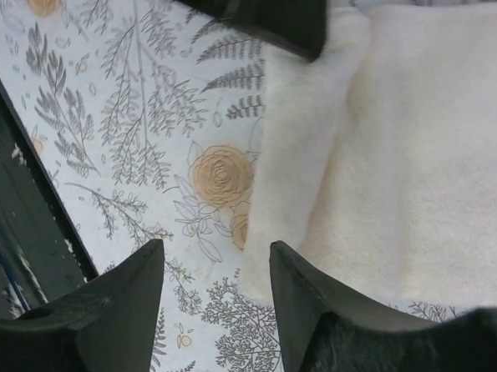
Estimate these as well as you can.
- Looking at the gripper, is the white towel located at 410,191 off to its left or its right?
Options: right | left
- right
- What's the range from the camera to the white towel located at 410,191?
Options: 633 millimeters | 360 millimeters | 204 millimeters | 116 millimeters
- 204 millimeters
